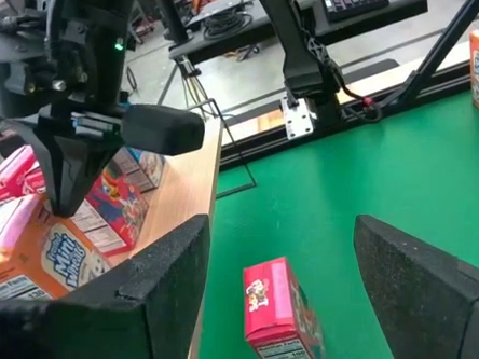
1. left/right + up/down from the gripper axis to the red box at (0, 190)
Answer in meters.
0.24 meters left, 0.07 meters down
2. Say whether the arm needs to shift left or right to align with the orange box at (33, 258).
left
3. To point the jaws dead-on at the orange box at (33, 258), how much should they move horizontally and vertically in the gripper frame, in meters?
0.16 meters left, 0.08 meters down
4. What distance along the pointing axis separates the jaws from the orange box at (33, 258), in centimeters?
10 centimeters
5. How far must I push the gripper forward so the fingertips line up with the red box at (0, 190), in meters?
0.20 meters
